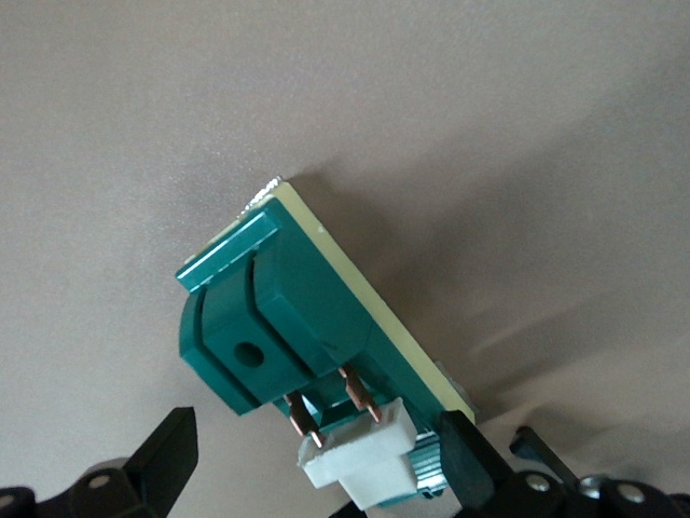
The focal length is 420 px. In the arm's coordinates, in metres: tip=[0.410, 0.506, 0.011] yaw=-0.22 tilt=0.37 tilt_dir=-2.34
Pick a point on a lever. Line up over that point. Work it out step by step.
Lever: at (367, 459)
Going straight down, the gripper lands at: (327, 390)
Offset right in the image ≈ 0.023 m
Offset up in the image ≈ 0.013 m (measured in the arm's xy plane; from this camera angle, the point appears below the landing spot)
Image right, in the arm's axes = (cos(yaw), sin(yaw)) = (cos(-0.22), sin(-0.22)) = (0.976, -0.218)
Image up, in the arm's axes = (-sin(yaw), cos(yaw)) = (0.218, 0.976)
Move = offset right · image right + offset up · image up = 0.023 · (0.976, -0.218) + 0.013 · (0.218, 0.976) = (0.025, 0.008) m
New position = tip + move = (0.410, 0.506) + (0.025, 0.008) = (0.435, 0.514) m
Length of the move = √(0.025² + 0.008²) = 0.026 m
Lined up to begin with (within 0.02 m)? 0.026 ≥ 0.02, so no
